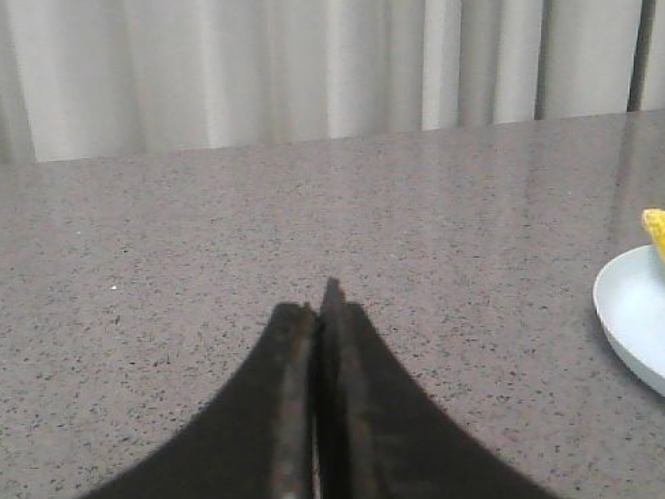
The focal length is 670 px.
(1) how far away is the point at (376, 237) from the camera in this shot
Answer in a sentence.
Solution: The depth is 52.1 cm.
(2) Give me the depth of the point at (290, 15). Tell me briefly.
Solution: 68.3 cm, roughly.
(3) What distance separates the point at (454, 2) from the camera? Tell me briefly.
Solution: 68.8 cm, roughly.
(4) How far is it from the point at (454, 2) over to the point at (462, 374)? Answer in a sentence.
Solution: That's roughly 45.7 cm.
